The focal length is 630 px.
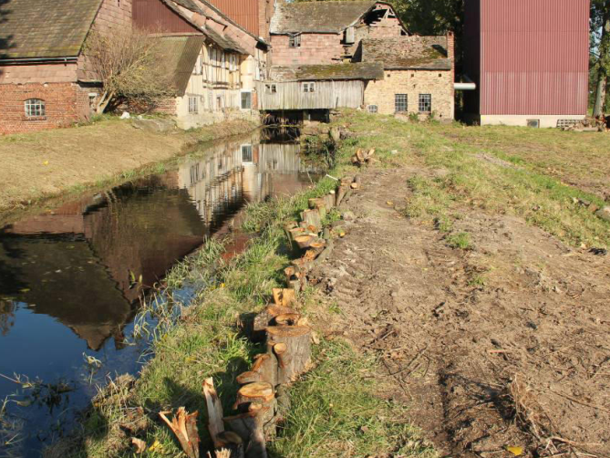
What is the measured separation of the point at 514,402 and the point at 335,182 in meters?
9.47

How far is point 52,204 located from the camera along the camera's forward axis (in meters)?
14.8

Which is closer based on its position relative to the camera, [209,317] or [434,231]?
[209,317]

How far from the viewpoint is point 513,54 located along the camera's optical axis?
119 feet

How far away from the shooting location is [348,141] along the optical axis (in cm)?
2161

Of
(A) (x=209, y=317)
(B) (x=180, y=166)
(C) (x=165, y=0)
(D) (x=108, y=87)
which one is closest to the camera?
(A) (x=209, y=317)

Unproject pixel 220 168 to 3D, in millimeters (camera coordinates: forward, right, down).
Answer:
(21758, -2941, -2105)

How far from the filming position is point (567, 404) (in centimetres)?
478

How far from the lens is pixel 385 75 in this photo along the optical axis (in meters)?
39.7

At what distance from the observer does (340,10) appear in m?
45.9

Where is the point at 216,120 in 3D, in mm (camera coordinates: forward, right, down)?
(35009, -4952, -6049)

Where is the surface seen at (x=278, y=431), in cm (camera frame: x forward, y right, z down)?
(458, -19, 144)

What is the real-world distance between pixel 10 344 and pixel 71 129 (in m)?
17.8

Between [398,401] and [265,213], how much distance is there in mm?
8358

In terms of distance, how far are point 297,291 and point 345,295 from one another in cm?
57

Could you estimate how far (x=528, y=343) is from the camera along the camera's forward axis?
5.84 metres

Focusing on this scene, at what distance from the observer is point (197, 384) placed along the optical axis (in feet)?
18.1

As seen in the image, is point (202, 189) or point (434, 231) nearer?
point (434, 231)

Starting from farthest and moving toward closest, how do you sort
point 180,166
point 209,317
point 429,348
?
point 180,166 → point 209,317 → point 429,348

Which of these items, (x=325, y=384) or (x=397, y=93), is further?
(x=397, y=93)

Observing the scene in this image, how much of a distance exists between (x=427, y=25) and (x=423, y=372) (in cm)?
4754

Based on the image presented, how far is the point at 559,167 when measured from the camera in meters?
19.2

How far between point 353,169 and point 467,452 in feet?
38.6
